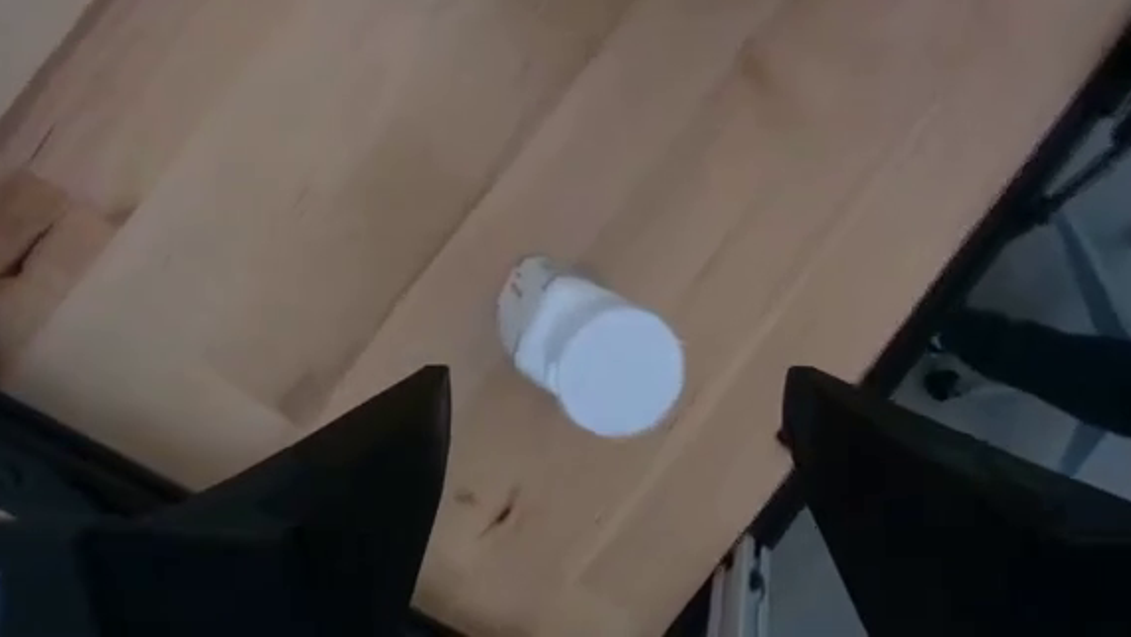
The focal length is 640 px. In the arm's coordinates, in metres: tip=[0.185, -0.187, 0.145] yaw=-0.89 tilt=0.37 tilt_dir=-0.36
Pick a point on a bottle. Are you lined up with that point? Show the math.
Bottle: at (594, 353)
Going straight down, the gripper lands at: (471, 276)
Offset right in the image ≈ 0.020 m
Offset up in the image ≈ -0.012 m
Image right, in the arm's axes = (cos(yaw), sin(yaw)) = (cos(-0.89), sin(-0.89)) = (0.629, -0.777)
Image up, in the arm's axes = (-sin(yaw), cos(yaw)) = (0.777, 0.629)
Move = offset right · image right + offset up · image up = 0.020 · (0.629, -0.777) + (-0.012) · (0.777, 0.629) = (0.003, -0.023) m
Target = tip + move = (0.185, -0.187) + (0.003, -0.023) = (0.188, -0.210) m
Distance to move = √(0.003² + (-0.023)²) = 0.023 m
Lined up (within 0.02 m)? 0.023 ≥ 0.02, so no
